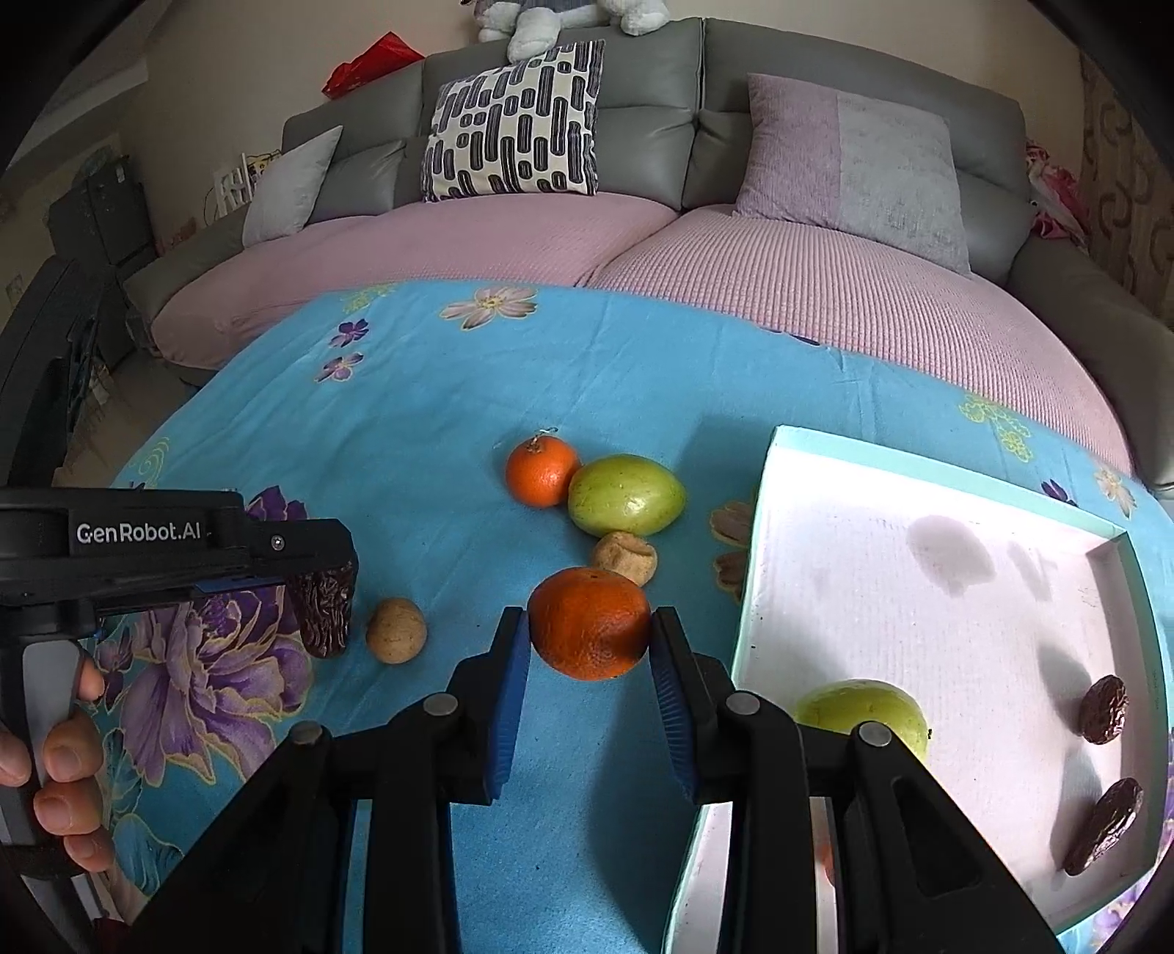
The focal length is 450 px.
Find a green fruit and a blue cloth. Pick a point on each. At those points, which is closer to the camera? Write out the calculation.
Green fruit: pixel (621, 492), depth ~ 18.2 cm
Blue cloth: pixel (393, 442), depth ~ 25.1 cm
Comparison: 18.2 < 25.1
Closer: green fruit
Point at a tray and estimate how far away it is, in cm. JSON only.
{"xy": [960, 544], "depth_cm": 17.2}
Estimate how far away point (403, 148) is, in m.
0.87
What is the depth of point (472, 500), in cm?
21.7
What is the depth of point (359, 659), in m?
0.16
